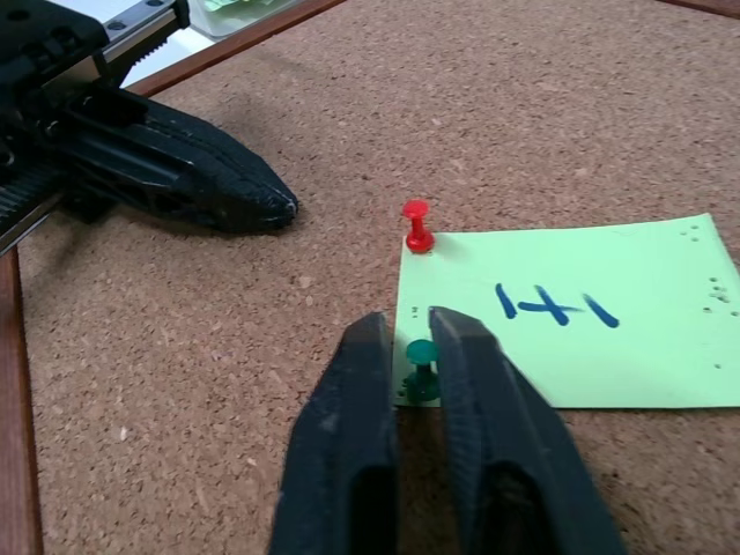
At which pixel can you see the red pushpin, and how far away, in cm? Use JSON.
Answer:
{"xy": [416, 226], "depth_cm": 12.1}

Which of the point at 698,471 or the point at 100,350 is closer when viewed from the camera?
the point at 698,471

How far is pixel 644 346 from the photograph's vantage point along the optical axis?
9.7 cm

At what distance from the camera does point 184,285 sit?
0.14m

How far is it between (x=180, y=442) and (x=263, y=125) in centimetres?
12.9

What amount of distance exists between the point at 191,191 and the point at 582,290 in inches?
4.30

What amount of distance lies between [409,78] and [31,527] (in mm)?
187

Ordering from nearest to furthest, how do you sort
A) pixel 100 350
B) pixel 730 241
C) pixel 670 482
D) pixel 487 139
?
pixel 670 482 < pixel 730 241 < pixel 100 350 < pixel 487 139

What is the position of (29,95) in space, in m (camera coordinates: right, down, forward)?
(-0.091, -0.051, 0.124)

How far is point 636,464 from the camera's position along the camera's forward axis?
0.275 ft

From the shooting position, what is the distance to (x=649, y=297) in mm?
104

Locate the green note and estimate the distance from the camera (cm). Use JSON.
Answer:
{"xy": [590, 325], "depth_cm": 10.3}

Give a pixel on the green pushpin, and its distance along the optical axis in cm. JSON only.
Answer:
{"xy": [422, 362], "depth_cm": 9.4}

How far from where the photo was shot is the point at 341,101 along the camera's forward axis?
0.609 feet

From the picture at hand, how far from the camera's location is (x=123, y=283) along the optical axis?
5.71 inches

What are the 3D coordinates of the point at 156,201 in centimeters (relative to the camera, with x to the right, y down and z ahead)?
(-6.2, -2.3, 13.8)

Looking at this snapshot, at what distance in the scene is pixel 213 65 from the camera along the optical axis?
23.8 cm

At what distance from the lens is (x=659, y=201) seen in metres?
0.12

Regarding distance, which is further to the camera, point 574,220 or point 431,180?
point 431,180

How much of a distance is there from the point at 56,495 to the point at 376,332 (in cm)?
8.6
